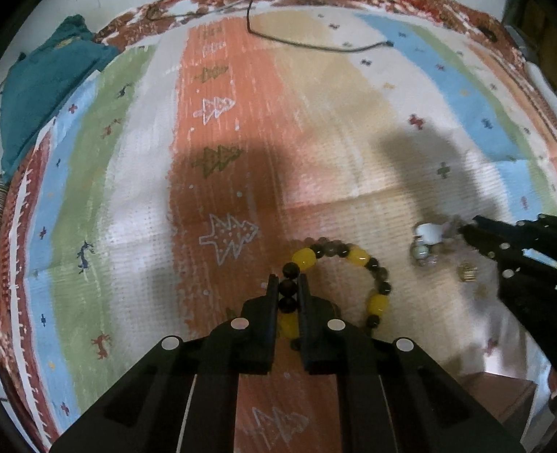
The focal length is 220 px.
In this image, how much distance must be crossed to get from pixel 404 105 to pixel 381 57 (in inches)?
4.12

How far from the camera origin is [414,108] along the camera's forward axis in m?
0.178

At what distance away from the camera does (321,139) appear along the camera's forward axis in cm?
17.0

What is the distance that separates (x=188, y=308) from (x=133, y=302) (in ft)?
0.162

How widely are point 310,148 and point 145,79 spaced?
0.261 m

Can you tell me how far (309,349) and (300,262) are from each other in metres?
0.070

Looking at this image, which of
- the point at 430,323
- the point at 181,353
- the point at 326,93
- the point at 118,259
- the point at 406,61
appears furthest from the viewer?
the point at 406,61

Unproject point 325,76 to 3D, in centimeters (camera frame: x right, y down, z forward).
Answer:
(4.9, -16.1, 19.6)

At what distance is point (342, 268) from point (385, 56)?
0.935 feet

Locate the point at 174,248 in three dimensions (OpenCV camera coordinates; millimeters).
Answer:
(-73, 16, 145)

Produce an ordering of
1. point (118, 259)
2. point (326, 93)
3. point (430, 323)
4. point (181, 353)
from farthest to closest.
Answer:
point (326, 93) > point (118, 259) > point (430, 323) > point (181, 353)

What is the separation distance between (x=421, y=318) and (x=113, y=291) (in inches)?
9.16

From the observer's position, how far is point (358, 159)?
0.533 feet

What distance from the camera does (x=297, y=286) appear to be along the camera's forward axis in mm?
112

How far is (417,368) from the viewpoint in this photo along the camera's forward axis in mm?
48

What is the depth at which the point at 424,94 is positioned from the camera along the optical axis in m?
0.186

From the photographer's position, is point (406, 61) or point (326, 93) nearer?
point (326, 93)

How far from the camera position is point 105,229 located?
15.1 centimetres

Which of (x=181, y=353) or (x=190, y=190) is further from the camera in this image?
(x=190, y=190)

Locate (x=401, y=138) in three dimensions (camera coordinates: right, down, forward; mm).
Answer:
(108, -79, 166)

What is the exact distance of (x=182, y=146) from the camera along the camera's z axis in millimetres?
173

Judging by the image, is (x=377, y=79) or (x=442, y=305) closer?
(x=442, y=305)

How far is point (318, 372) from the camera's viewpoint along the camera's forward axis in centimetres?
6.4
